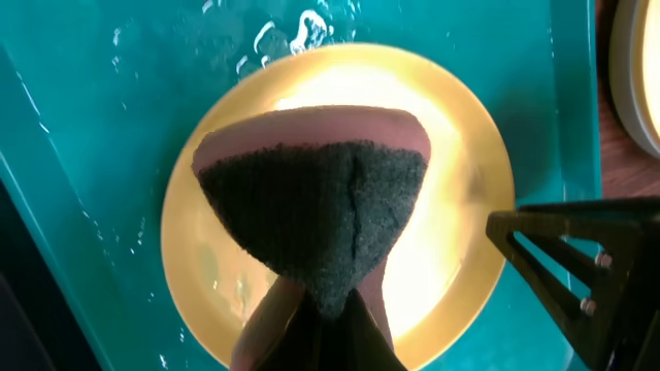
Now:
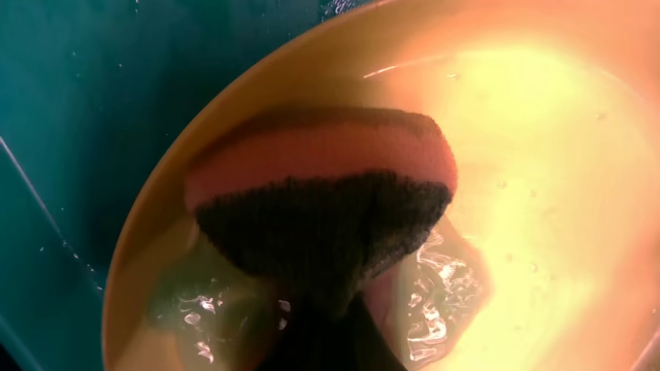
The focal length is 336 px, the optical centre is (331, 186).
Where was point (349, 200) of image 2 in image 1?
moved
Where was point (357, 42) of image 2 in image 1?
[248, 98]
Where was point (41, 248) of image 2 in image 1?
[71, 209]
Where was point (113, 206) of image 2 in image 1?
[116, 184]
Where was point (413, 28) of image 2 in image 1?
[275, 91]
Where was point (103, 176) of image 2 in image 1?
[112, 167]
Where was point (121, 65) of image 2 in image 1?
[128, 108]
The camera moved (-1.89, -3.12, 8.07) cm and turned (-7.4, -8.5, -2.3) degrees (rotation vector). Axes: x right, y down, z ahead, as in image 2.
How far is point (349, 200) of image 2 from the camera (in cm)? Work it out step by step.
Match in image 1: it moved, so can't triangulate
Depth by eye: about 7.0 cm
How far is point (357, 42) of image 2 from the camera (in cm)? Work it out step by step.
Match in image 1: (248, 98)
Lens distortion: small
With the camera's turn undone = (248, 98) rotated by (7.4, 8.5, 2.3) degrees = (301, 50)
Parallax in x = 301 - 357 = -56 px
Pixels from centre = 301 - 331 = -30 px
Depth = (focal length * move right - pixels from centre * move ahead) / parallax = (336 * (-1.89) - (-30) * 8.07) / (-56) = (-635.04 - (-242.1)) / (-56) = -392.94 / (-56) = 7.0 cm
